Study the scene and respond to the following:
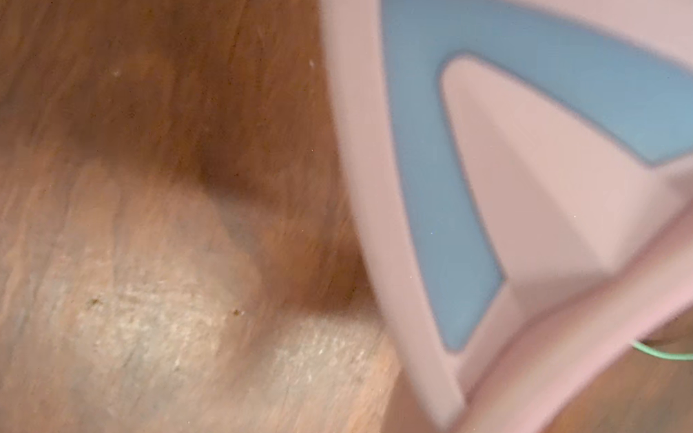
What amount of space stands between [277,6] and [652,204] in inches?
3.41

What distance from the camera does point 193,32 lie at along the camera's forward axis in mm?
103

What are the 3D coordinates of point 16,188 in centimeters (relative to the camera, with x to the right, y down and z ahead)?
(-6.8, -0.5, 10.4)

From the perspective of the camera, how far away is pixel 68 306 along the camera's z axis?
11.7 cm

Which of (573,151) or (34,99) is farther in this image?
(34,99)

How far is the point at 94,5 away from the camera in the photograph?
0.316 feet

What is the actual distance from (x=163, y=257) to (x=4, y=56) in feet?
0.162

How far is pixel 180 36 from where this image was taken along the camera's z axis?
103 millimetres

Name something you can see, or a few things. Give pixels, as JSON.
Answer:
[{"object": "pink cat-ear headphones", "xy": [674, 222]}]

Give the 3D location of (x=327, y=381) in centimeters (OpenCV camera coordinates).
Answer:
(-0.5, 5.1, 15.5)

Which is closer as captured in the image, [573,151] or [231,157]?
[573,151]

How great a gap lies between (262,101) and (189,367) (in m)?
0.073

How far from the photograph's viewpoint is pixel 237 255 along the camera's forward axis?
127mm

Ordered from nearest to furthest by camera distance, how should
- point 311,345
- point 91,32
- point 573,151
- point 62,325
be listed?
point 573,151, point 91,32, point 62,325, point 311,345

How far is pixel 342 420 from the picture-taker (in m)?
0.164

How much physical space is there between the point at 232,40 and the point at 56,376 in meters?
0.088

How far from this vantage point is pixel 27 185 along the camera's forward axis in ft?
0.344

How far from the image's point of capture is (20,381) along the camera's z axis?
120mm
